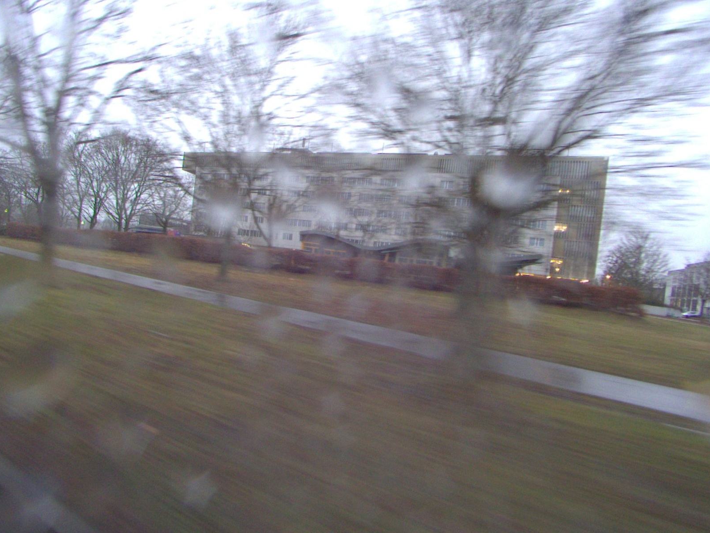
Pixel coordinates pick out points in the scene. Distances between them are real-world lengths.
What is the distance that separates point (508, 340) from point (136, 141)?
1040 cm

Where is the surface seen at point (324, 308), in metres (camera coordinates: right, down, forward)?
(-1.01, 1.33, 14.32)

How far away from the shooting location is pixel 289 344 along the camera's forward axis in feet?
23.6

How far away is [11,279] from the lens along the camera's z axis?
35.8ft

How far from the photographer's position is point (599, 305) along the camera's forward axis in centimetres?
3043

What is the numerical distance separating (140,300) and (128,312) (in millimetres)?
2067

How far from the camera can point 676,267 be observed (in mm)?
60345

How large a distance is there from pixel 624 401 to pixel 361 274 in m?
30.1

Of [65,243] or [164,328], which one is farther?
[65,243]

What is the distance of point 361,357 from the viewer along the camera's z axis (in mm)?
7031

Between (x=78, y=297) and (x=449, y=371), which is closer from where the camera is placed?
(x=449, y=371)

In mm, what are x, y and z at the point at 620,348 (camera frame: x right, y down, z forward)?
(8494, 2525, 14428)

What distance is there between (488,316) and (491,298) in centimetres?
21

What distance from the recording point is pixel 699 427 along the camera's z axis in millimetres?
5320

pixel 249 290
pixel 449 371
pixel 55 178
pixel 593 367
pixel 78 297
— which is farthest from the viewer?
pixel 249 290

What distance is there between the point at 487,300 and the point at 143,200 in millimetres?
18742

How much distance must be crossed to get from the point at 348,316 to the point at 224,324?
486 centimetres

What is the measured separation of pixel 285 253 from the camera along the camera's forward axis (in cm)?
3870

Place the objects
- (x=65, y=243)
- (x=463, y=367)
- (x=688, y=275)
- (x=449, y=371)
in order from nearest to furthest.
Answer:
(x=463, y=367) < (x=449, y=371) < (x=65, y=243) < (x=688, y=275)

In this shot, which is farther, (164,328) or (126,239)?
(126,239)

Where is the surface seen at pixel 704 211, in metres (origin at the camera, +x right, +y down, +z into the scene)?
(10.25, -1.55, 13.44)

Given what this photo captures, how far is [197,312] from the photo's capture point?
370 inches

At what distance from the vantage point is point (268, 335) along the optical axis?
25.2 feet
